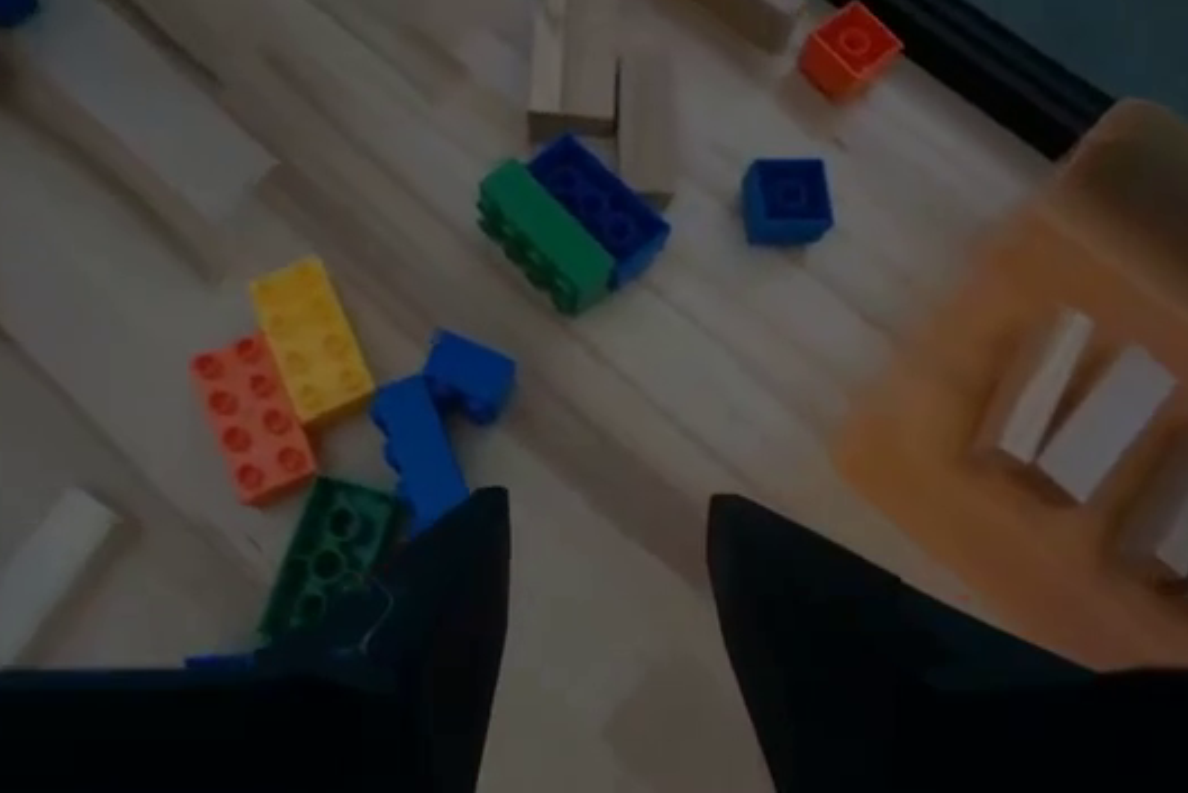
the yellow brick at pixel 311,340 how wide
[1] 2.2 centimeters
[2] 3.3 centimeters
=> 2
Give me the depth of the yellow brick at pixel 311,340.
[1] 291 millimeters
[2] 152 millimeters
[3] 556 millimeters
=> 1
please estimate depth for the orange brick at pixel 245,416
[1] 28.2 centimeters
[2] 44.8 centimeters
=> 1
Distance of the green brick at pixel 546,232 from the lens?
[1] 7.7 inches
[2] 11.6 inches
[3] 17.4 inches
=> 2
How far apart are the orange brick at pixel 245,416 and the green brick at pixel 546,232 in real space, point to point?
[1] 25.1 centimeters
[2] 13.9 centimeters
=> 2
